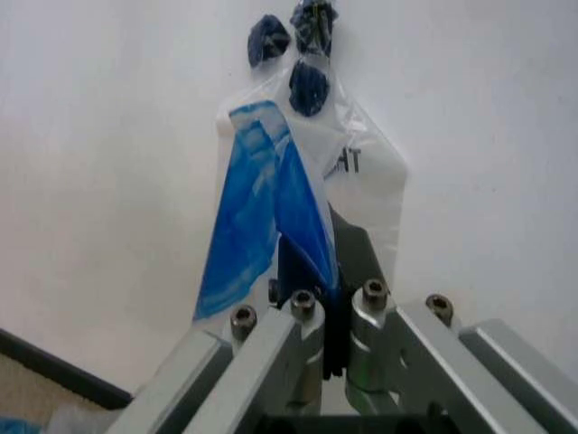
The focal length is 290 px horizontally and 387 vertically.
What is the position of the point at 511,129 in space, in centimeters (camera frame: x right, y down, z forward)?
(26.6, -7.9, 33.9)

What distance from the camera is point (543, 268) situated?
353 millimetres

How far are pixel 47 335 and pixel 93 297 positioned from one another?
191 millimetres

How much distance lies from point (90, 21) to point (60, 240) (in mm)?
335

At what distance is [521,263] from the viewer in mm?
358

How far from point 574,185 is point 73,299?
2.794 feet

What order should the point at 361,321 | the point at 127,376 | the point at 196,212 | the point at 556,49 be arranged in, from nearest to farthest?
the point at 361,321
the point at 556,49
the point at 196,212
the point at 127,376

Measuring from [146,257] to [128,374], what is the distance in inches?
8.42

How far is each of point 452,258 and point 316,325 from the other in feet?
1.174

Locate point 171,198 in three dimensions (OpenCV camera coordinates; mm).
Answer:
(-195, -27, 497)

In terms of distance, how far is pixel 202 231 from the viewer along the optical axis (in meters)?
0.486

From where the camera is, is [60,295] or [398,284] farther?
[60,295]

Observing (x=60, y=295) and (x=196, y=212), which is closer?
(x=196, y=212)

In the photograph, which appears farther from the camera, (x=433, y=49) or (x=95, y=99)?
(x=95, y=99)

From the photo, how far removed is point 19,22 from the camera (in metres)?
0.548

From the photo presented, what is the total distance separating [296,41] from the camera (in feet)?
1.244

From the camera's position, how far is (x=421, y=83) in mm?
359

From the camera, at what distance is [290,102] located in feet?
1.310

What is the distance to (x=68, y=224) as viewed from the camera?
23.11 inches

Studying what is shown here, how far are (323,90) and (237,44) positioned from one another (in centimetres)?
14.0

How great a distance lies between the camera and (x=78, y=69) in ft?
1.705

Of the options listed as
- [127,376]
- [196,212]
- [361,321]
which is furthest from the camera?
[127,376]

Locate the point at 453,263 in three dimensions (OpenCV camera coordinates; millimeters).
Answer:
(221, 43, 380)
